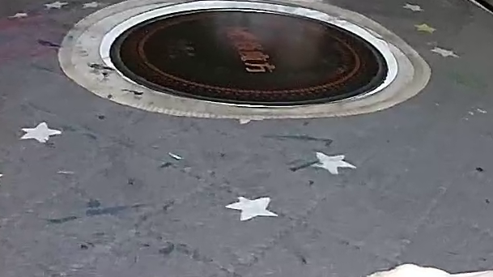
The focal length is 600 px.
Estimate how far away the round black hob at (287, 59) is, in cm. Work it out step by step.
Real size ≈ 23.5 cm
Opposite edges: (111, 49), (386, 66)
Size in the image = √((386 - 111)² + (66 - 49)²) = 276 px
Depth = focal length × real size / size in the image = 600 × 23.5 / 276 = 51.1 cm
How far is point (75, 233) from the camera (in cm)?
27.6
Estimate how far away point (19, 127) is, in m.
0.354
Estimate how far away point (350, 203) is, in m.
0.321
